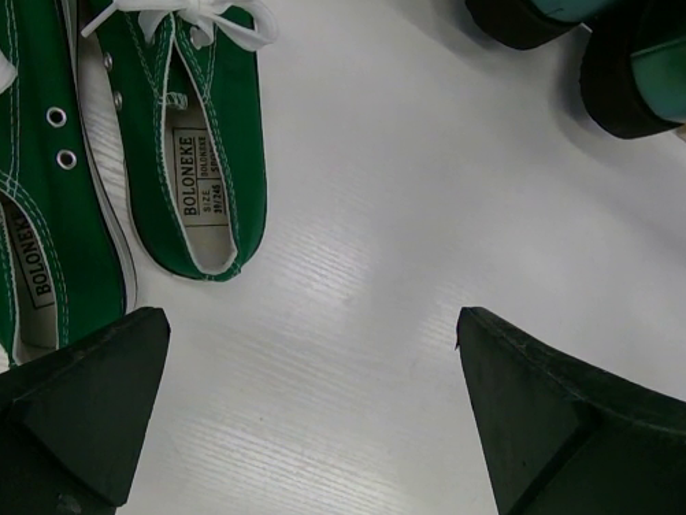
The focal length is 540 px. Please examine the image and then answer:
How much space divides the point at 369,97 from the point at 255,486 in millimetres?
239

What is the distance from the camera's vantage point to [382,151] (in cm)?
33.0

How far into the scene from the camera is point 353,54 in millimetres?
320

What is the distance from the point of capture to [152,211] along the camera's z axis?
24.2 cm

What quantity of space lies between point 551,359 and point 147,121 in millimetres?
191

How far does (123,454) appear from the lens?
4.75 inches

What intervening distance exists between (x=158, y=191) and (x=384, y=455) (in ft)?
0.706

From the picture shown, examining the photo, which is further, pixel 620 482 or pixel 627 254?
pixel 627 254

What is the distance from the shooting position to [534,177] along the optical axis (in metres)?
0.375

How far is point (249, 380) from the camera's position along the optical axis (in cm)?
30.4

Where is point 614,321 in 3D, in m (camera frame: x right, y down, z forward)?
(0.206, 0.048, 0.408)

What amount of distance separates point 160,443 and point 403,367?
150 mm

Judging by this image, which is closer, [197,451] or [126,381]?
[126,381]

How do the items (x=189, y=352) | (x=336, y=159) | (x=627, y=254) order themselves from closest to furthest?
(x=189, y=352) < (x=336, y=159) < (x=627, y=254)

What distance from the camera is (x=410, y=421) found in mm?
344

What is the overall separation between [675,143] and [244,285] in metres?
0.360

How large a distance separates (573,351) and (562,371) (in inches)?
12.93

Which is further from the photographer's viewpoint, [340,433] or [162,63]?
[340,433]

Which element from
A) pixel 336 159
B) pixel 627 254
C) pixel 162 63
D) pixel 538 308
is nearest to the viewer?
pixel 162 63

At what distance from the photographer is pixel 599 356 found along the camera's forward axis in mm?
404

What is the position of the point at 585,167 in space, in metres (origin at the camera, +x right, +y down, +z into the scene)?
(0.177, -0.065, 0.392)

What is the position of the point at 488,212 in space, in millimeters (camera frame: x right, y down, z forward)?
(97, -30, 361)

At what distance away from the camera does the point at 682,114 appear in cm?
31.6
